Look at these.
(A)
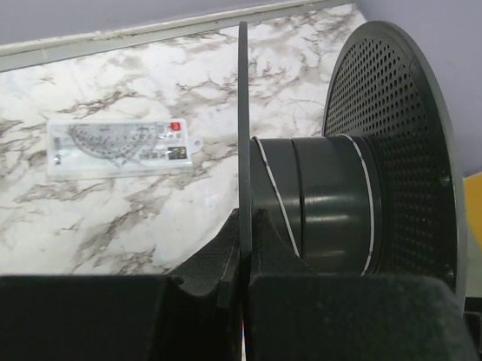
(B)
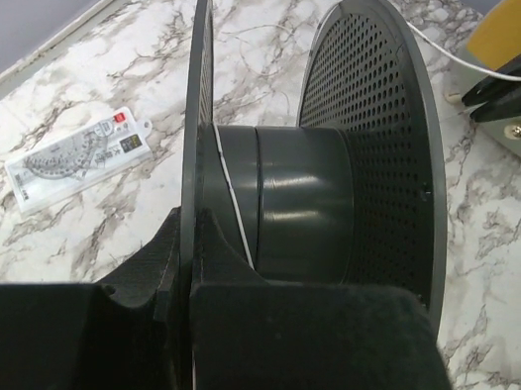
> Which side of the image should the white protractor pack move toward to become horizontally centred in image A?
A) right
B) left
A) right
